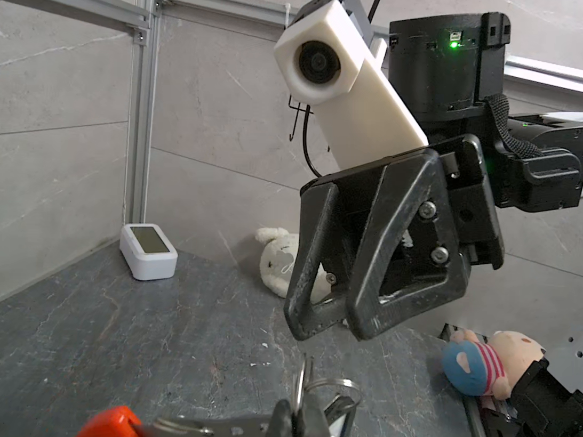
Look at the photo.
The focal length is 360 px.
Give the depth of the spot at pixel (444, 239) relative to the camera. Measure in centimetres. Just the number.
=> 16.7
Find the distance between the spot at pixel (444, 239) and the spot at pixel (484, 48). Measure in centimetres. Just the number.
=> 13.4
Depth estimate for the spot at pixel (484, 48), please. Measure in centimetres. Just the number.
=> 22.5
